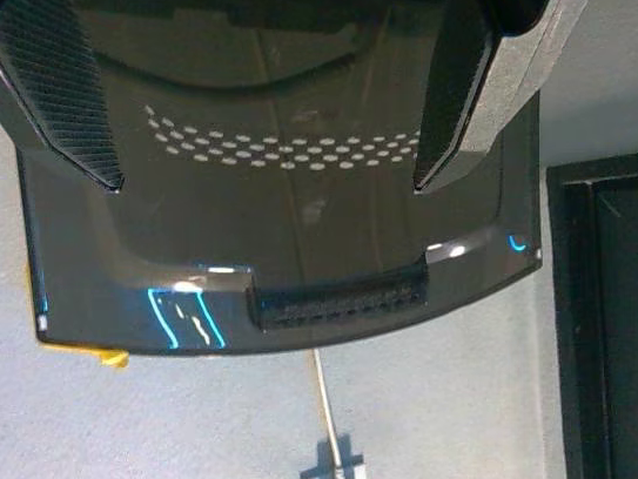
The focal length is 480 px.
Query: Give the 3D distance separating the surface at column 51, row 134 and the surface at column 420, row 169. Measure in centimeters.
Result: 7.4 cm.
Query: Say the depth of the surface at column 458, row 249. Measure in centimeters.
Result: 41.4 cm.
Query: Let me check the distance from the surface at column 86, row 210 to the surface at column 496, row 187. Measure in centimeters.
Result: 33.2 cm.
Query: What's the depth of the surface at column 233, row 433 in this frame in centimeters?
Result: 50.2 cm.
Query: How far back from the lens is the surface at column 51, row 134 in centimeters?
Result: 8.4 cm.
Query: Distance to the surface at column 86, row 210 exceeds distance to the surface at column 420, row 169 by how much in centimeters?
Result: 19.5 cm.
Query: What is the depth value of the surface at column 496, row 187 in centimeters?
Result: 42.4 cm.
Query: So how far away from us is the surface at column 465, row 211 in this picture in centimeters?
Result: 41.6 cm.
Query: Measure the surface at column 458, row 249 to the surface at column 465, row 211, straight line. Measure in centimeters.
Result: 3.4 cm.
